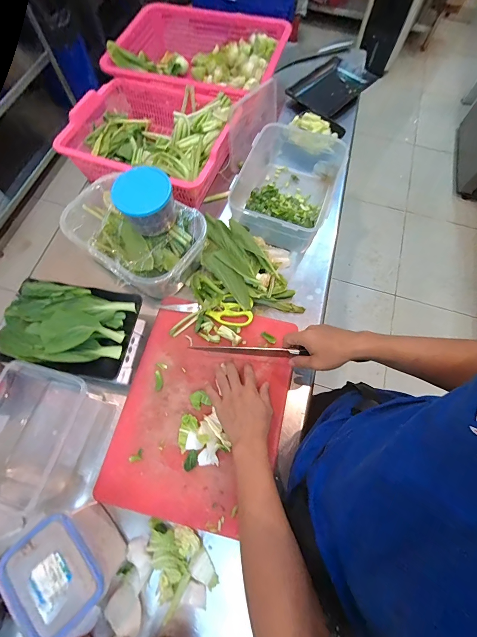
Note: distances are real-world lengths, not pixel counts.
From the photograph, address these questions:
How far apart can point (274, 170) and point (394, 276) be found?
3.684ft

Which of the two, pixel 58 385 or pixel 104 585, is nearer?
pixel 104 585

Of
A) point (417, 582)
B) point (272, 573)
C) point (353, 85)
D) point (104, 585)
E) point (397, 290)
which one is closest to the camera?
point (417, 582)

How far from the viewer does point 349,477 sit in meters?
0.343

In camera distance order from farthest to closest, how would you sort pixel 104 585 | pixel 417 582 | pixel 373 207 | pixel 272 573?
pixel 373 207 → pixel 104 585 → pixel 272 573 → pixel 417 582

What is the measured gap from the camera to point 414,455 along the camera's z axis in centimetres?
26.9

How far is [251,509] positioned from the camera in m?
0.384

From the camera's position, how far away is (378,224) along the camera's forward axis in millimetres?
1714

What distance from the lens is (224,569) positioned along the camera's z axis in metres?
0.608

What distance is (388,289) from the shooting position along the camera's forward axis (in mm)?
1577

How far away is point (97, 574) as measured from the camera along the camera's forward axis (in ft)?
1.261

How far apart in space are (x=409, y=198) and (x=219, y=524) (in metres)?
1.993

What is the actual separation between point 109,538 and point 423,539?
18.17 inches

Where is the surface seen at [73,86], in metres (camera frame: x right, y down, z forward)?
(-0.958, -1.344, 1.703)

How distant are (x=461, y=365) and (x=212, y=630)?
1.985ft

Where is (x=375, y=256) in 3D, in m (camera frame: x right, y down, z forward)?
(0.774, -0.346, 1.652)

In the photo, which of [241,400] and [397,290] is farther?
[397,290]

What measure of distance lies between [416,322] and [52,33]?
7.867 feet

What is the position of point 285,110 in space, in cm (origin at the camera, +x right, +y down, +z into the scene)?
(13.9, -61.6, 87.0)

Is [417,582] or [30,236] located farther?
[30,236]

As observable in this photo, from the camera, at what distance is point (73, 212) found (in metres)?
0.638

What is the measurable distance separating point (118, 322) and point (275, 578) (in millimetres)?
460

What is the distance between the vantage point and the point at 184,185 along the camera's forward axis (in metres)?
0.654
